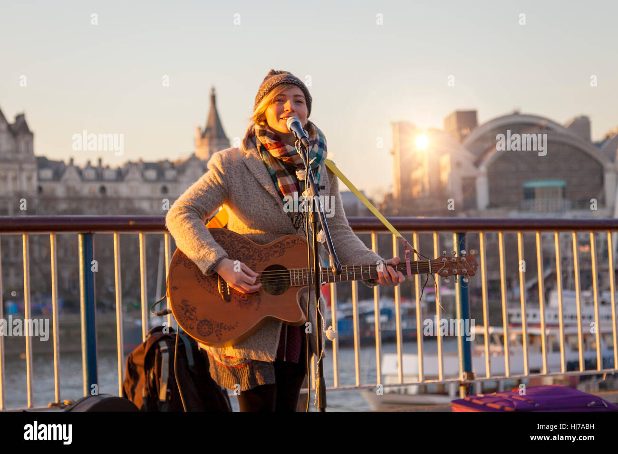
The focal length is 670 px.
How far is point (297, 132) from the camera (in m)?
2.344
